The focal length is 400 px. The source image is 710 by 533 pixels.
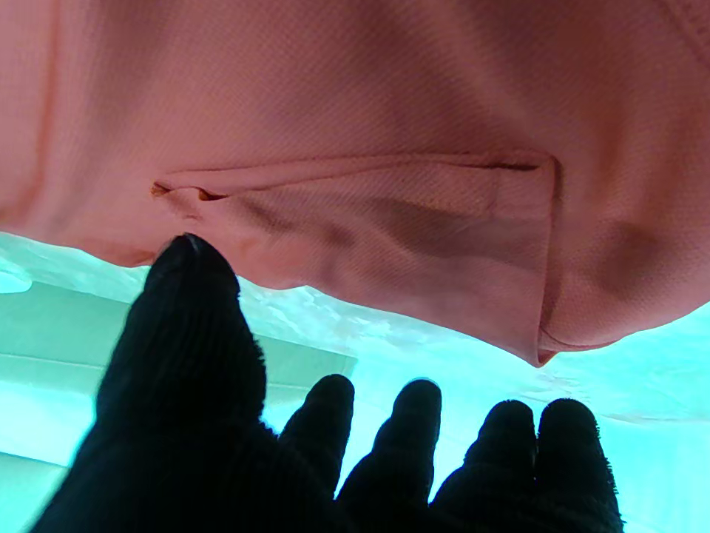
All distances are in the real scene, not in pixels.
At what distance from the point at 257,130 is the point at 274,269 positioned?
74mm

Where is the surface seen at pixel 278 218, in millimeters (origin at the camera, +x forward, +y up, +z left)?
(159, 19, 30)

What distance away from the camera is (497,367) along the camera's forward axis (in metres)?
0.233

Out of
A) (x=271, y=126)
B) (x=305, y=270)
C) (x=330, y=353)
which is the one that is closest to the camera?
(x=271, y=126)

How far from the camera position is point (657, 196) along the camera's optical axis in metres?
0.110

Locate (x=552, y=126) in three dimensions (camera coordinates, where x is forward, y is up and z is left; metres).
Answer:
(0.102, 0.035, -0.049)

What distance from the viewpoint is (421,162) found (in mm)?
120

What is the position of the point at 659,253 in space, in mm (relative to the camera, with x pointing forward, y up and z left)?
(122, 4, -92)

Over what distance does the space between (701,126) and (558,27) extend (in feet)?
0.137

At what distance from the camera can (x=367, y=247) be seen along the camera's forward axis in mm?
156

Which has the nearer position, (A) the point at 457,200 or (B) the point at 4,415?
(A) the point at 457,200

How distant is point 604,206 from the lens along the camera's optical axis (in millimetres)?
119

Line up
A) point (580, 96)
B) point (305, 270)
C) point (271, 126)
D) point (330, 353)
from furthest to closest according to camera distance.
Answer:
point (330, 353) → point (305, 270) → point (271, 126) → point (580, 96)

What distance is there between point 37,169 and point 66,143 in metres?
0.042

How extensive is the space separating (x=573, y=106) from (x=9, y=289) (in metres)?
0.536

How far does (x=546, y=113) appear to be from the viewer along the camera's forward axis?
100mm

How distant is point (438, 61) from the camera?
0.316ft

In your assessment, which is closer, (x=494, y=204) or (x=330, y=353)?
(x=494, y=204)

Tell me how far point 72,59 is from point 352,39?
3.64 inches

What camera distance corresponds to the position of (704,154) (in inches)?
3.81

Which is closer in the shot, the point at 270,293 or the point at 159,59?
the point at 159,59

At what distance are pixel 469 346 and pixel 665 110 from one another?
0.152 meters

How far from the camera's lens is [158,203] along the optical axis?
6.84 inches
